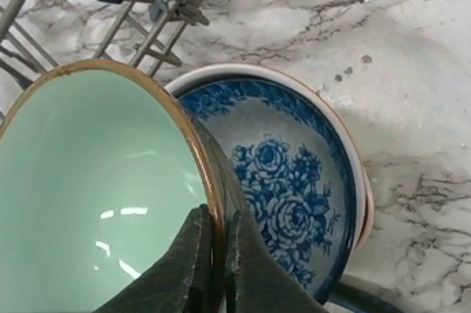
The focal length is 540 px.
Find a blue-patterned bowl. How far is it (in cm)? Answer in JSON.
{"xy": [283, 147], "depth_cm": 26.7}
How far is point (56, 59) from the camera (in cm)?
41.3
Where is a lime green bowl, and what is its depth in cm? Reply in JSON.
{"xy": [98, 168], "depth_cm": 20.6}
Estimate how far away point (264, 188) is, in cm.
27.6
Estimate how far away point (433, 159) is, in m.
0.289
